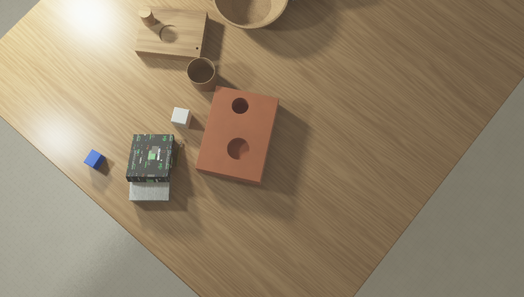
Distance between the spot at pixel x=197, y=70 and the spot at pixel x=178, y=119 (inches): 4.6
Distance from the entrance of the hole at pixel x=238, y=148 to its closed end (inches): 0.5
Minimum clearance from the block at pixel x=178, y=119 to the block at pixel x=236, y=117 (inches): 1.6
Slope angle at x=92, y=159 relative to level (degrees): 1
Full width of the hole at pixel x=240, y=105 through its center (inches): 1.3
